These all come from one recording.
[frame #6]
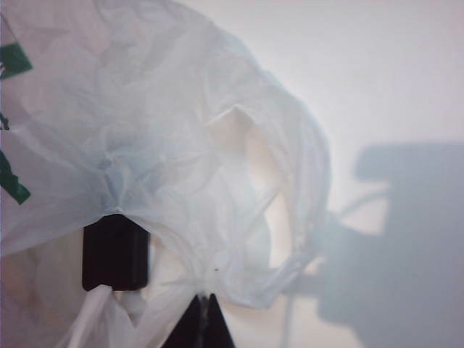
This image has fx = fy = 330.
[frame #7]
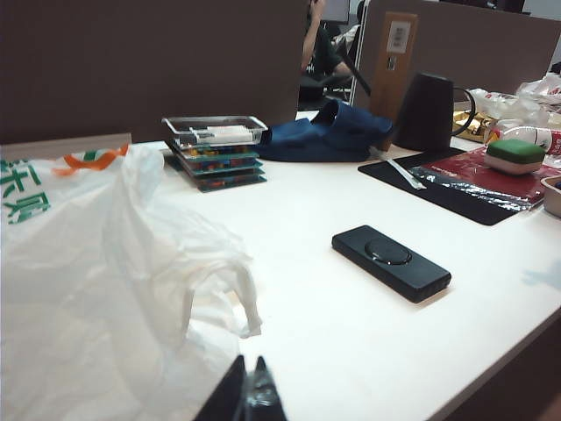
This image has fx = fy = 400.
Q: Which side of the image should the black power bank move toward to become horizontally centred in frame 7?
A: left
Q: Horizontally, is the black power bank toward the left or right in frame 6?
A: left
